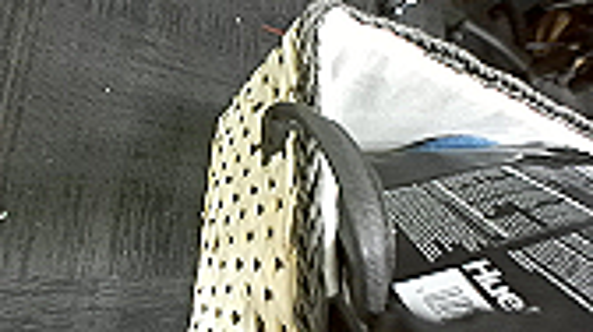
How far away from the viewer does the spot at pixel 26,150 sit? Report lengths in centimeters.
Close to 49.1 cm.
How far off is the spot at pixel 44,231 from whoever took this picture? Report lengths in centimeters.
The spot at pixel 44,231 sits about 48.7 cm away.
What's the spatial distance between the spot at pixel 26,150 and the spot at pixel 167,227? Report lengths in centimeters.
The distance is about 24.7 cm.
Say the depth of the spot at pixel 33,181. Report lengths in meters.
Approximately 0.489 m.
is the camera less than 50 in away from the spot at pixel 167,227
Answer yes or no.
yes
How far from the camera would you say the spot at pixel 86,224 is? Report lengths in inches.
Depth: 20.3 in.
